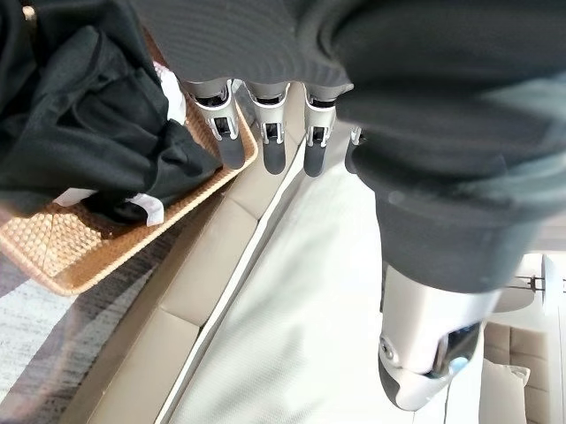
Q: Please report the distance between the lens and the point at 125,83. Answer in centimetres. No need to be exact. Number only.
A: 34
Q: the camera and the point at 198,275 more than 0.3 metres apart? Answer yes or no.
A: Yes
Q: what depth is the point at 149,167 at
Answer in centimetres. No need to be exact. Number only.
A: 36
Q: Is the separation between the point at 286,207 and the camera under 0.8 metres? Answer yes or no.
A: Yes
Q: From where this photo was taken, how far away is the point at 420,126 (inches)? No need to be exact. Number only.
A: 2
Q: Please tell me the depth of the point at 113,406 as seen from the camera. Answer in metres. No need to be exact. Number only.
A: 0.36
